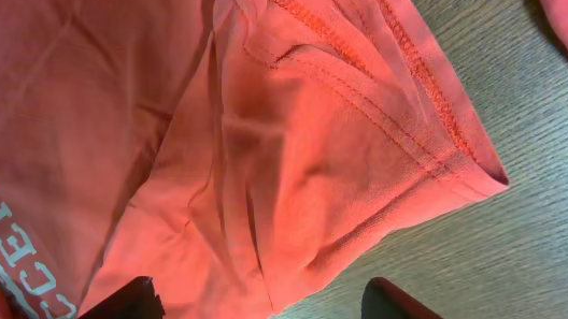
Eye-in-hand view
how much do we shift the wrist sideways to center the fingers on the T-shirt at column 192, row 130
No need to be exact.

4 centimeters left

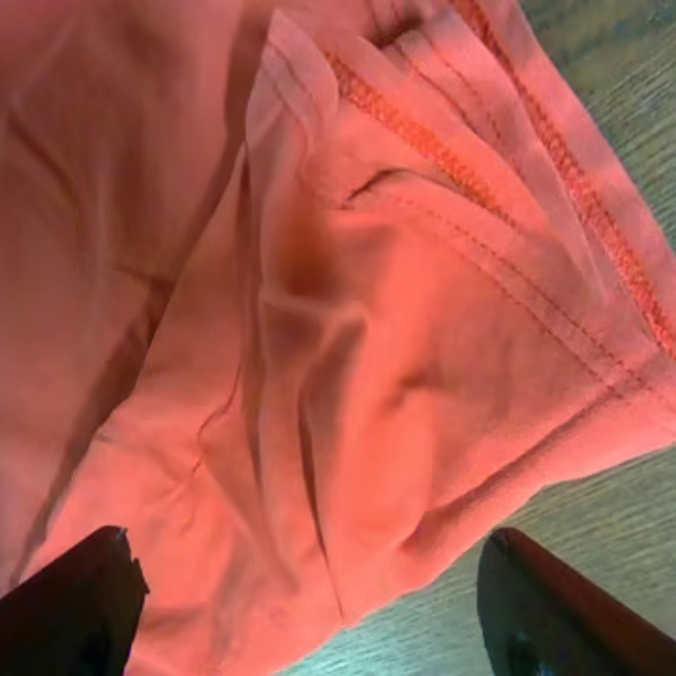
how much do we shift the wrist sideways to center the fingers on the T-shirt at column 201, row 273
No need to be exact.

4 centimeters left

